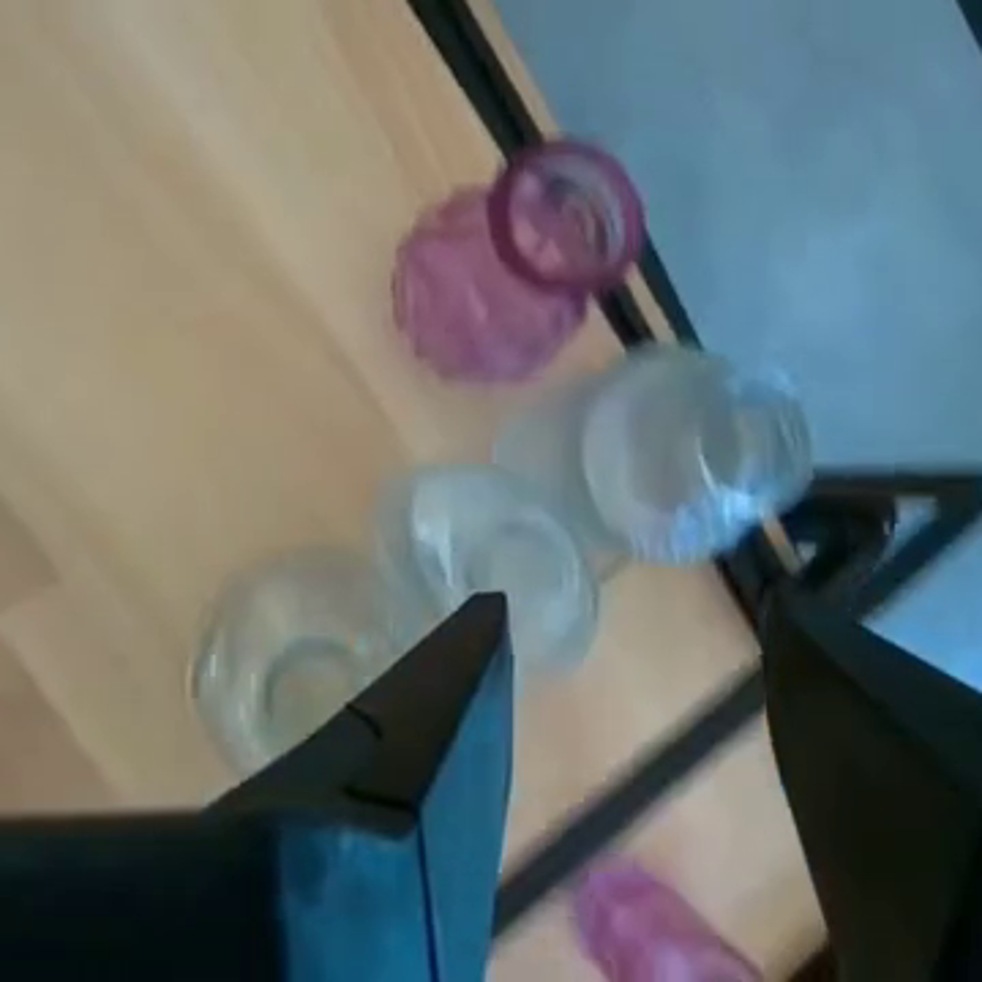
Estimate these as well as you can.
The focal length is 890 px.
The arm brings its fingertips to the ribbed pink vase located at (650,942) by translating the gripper 3.3 centimetres right, 24.3 centimetres down and 17.8 centimetres forward.
